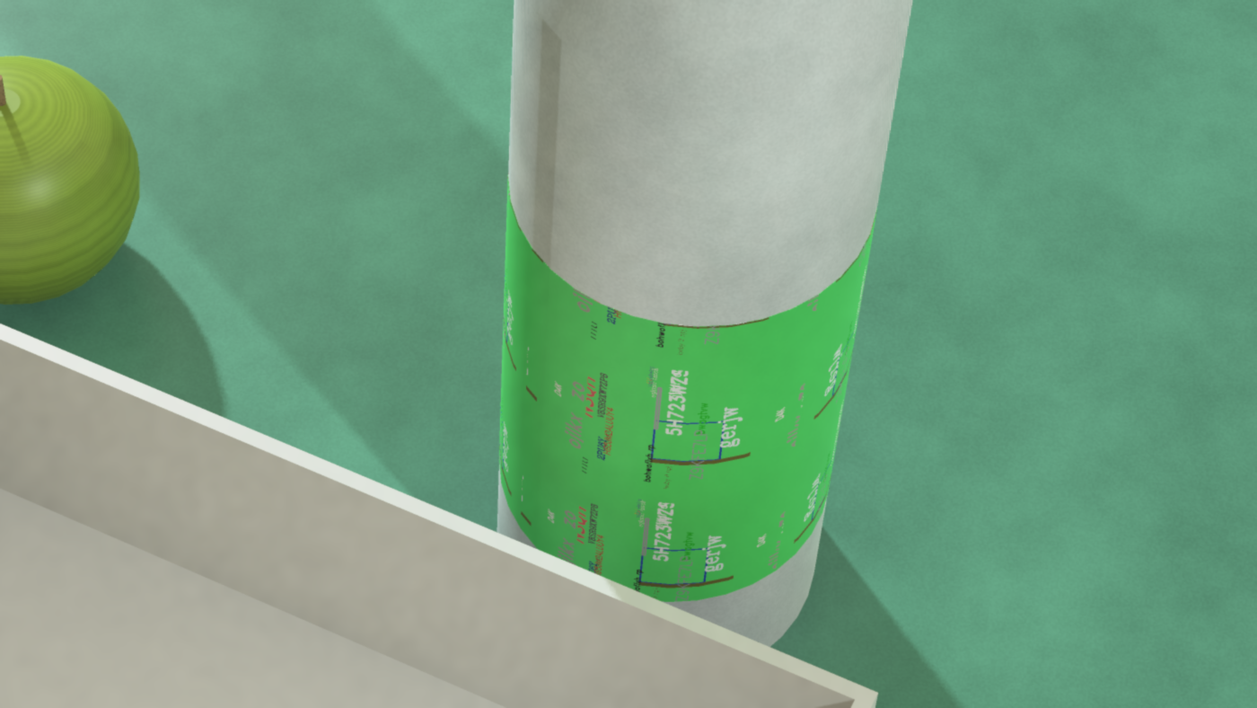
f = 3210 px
I'm checking: the surface at (320, 537) further than 2m from the camera?
no

Estimate depth: the surface at (418, 579).
In this image, the depth of the surface at (418, 579) is roughly 0.821m.

Depth reading at the surface at (110, 456)?
The camera sees the surface at (110, 456) at a depth of 0.844m.

Compute the depth of the surface at (487, 446) in camera coordinates.
The distance from the camera to the surface at (487, 446) is 0.905m.

camera to the surface at (162, 579) distance pls
The distance between the camera and the surface at (162, 579) comes out to 0.868m.

